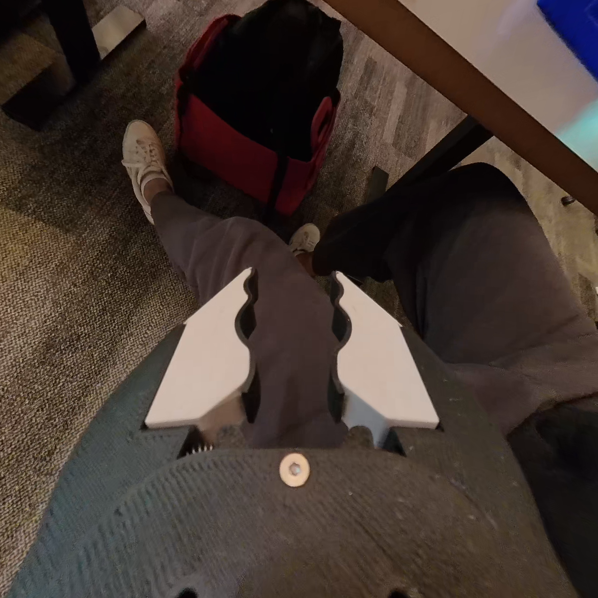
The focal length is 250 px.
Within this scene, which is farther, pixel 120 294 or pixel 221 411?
pixel 120 294

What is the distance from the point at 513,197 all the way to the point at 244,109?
653mm

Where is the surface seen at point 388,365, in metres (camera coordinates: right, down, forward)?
(0.028, 0.021, 0.078)

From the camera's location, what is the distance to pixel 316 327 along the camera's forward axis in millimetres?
273

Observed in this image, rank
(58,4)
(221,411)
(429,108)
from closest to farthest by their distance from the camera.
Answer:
1. (221,411)
2. (58,4)
3. (429,108)

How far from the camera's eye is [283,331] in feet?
0.882

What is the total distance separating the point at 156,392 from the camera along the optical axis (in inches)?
2.73

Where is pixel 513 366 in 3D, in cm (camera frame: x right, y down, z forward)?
(23.2, 7.3, 27.2)

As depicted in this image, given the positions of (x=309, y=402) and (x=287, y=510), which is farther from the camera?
(x=309, y=402)

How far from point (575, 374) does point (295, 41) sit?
0.911 m

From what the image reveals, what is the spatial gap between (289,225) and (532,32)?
2.193 feet

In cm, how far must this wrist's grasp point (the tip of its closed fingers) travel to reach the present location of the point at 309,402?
13.4

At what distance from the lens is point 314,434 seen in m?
0.218

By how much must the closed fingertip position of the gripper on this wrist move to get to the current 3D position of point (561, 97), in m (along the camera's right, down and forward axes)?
(0.324, -0.234, 0.156)

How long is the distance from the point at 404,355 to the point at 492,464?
0.033m

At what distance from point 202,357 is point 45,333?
0.753m

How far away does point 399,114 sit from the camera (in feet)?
4.237

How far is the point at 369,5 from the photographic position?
23.1cm

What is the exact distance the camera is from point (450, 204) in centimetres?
40.9

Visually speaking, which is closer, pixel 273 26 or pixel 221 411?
pixel 221 411

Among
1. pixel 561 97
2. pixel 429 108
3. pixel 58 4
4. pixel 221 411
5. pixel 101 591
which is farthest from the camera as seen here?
pixel 429 108

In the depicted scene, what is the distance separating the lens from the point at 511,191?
14.63 inches

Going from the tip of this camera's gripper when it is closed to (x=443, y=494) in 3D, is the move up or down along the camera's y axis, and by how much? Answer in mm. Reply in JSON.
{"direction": "down", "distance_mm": 51}

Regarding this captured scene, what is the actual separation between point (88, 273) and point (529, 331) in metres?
0.885

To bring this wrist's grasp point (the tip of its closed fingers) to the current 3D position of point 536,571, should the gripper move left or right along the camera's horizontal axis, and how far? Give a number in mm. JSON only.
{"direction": "right", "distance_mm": 39}

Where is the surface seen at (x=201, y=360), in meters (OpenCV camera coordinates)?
(-0.031, 0.019, 0.079)

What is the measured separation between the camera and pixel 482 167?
40.2 cm
